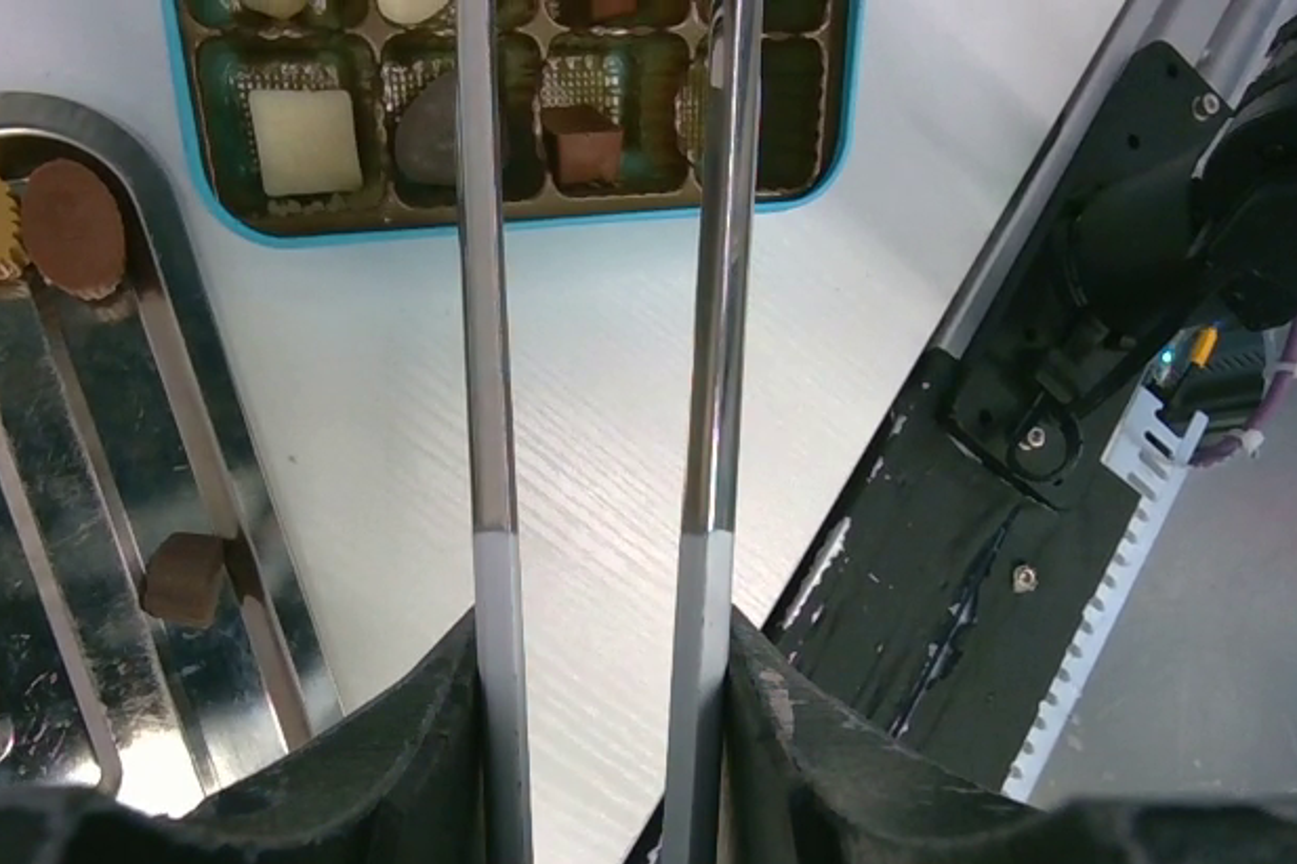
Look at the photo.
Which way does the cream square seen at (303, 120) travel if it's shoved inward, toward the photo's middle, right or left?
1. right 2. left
1
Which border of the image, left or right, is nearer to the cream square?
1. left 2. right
1
